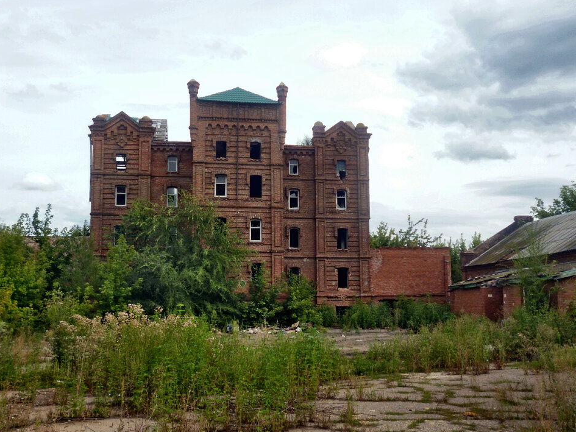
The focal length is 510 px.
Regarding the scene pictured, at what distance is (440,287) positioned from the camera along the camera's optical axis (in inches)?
1277

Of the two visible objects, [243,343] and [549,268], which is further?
[549,268]

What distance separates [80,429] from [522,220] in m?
36.9

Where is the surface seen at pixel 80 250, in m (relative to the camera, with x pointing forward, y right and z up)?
(21.76, -8.86, -1.49)

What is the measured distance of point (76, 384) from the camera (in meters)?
7.94

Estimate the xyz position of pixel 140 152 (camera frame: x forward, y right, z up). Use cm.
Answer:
(3062, -880, 381)

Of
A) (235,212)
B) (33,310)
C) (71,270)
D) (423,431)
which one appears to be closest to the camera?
(423,431)

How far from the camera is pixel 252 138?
31569 mm

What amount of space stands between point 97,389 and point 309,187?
2536cm

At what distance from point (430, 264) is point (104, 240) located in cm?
1986

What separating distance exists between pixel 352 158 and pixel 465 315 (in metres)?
15.4

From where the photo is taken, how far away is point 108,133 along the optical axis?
3045 cm

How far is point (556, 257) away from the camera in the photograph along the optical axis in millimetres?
25994

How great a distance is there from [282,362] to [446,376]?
422 cm

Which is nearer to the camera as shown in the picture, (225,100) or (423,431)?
(423,431)

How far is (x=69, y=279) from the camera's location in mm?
21138

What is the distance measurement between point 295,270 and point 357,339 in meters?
11.3

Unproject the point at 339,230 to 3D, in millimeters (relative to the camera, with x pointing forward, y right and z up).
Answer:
(32295, 3248, -888)

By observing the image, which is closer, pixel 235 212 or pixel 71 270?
pixel 71 270

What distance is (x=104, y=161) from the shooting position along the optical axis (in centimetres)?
3033

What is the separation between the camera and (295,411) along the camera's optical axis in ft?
22.5

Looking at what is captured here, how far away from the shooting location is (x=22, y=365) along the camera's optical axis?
9.49 metres

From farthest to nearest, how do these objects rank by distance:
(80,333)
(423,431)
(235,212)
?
1. (235,212)
2. (80,333)
3. (423,431)
